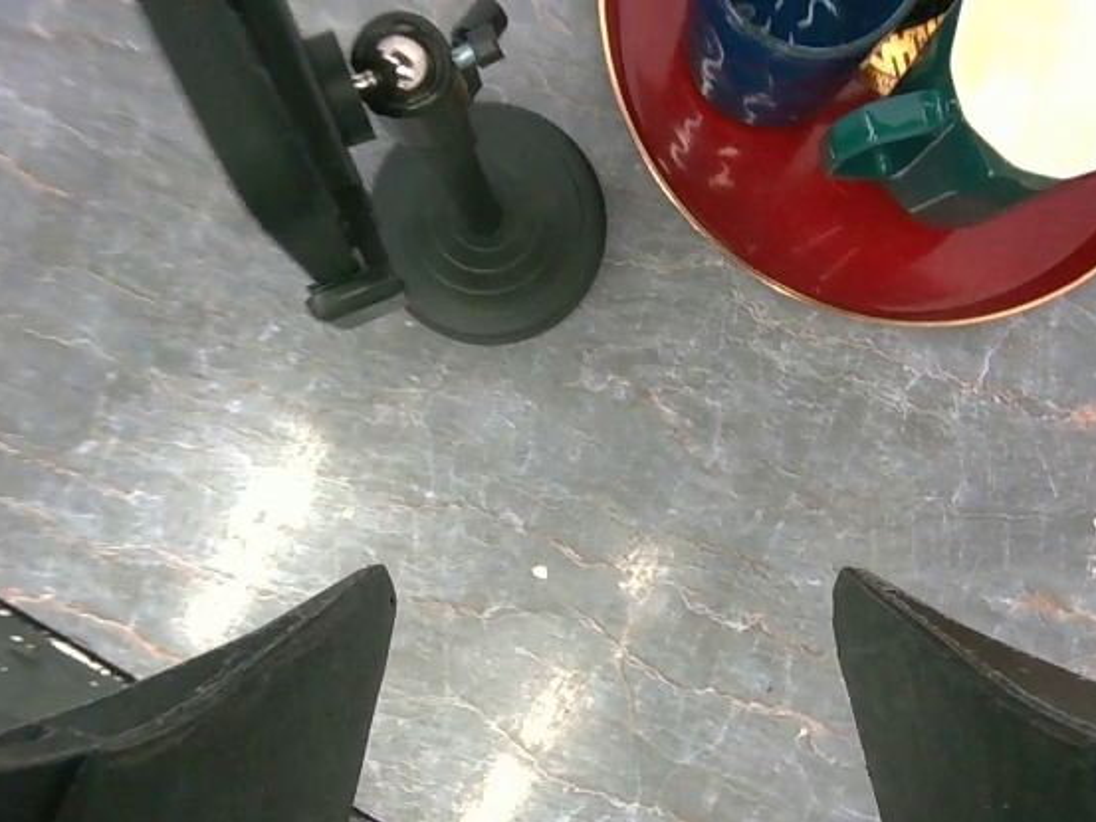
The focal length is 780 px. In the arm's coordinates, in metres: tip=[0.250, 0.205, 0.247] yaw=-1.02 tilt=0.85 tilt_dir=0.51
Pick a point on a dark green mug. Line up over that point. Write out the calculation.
Dark green mug: pixel (924, 147)
Spot straight below the gripper: (594, 509)
Offset right in the image ≈ 0.130 m
Offset up in the image ≈ 0.147 m
Image right, in the arm's axes = (cos(yaw), sin(yaw)) = (cos(-1.02), sin(-1.02)) = (0.523, -0.852)
Image up, in the arm's axes = (-sin(yaw), cos(yaw)) = (0.852, 0.523)
Move = offset right × image right + offset up × image up = 0.130 × (0.523, -0.852) + 0.147 × (0.852, 0.523) = (0.193, -0.034) m
Target = tip + move = (0.250, 0.205) + (0.193, -0.034) = (0.443, 0.171) m
Distance to move = √(0.193² + (-0.034)²) = 0.196 m
Lined up to begin with (within 0.02 m)? 0.196 ≥ 0.02, so no
